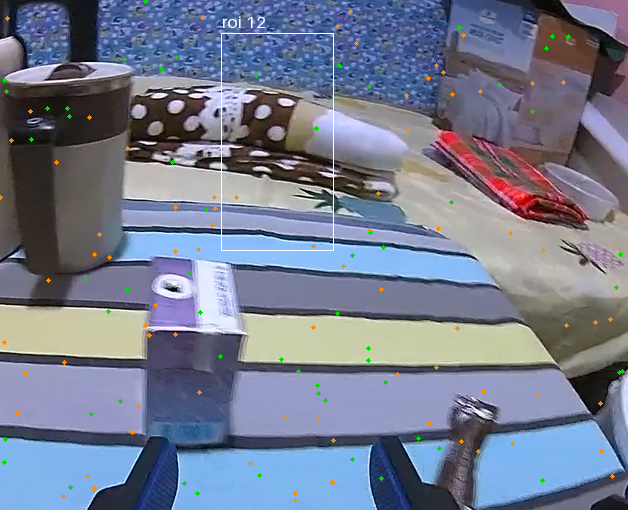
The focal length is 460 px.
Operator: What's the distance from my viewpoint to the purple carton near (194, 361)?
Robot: Estimated at 6.4 in.
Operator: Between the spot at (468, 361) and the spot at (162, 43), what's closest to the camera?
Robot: The nearer one is the spot at (468, 361).
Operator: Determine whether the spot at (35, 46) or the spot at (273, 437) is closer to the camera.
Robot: It's the spot at (273, 437).
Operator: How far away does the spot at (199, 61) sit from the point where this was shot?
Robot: Roughly 49.3 in.
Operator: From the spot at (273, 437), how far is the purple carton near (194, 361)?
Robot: It's about 2.7 in.
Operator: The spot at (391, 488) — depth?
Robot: 3.6 in.
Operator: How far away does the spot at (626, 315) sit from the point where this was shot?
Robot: Close to 27.6 in.
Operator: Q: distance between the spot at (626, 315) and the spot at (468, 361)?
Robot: It comes to 25.0 in.
